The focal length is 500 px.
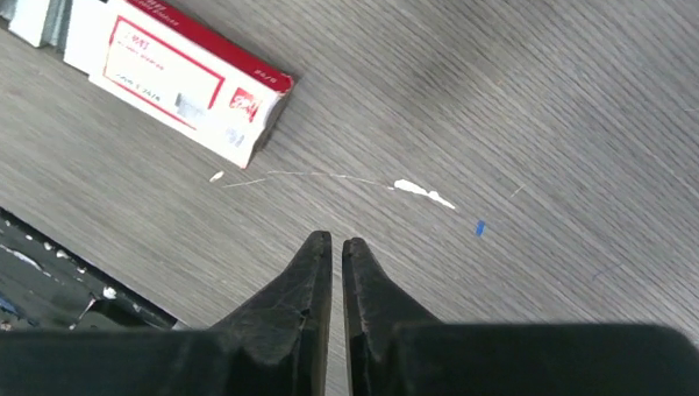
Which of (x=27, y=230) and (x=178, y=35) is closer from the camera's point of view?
(x=178, y=35)

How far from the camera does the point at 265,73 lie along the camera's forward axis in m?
0.180

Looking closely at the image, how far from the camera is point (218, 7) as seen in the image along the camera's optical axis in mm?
179

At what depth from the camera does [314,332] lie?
84 millimetres

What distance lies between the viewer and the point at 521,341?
0.034m

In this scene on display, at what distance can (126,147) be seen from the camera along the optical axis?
0.719 ft

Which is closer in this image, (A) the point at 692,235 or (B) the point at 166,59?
(B) the point at 166,59

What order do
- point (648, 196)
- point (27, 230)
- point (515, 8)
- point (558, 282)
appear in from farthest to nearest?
point (27, 230)
point (558, 282)
point (648, 196)
point (515, 8)

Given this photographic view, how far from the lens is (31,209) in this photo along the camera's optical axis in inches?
9.78

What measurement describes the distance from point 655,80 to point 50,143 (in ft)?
0.807

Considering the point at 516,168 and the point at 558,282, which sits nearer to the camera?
the point at 516,168

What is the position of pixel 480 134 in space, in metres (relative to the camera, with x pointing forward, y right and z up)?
(0.190, 0.050, 0.024)

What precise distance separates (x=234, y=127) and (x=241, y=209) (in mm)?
54

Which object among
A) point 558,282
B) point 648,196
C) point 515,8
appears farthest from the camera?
point 558,282

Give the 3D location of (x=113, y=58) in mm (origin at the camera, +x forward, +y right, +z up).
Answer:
(179, -85, 50)

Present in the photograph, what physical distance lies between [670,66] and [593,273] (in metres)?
0.090

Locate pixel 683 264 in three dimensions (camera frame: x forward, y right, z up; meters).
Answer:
(0.206, 0.137, -0.027)

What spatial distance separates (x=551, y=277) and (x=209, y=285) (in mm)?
164

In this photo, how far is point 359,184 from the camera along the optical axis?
21.0cm

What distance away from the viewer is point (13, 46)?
0.201 meters

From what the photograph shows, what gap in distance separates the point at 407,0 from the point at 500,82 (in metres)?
0.044

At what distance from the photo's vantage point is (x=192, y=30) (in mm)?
175
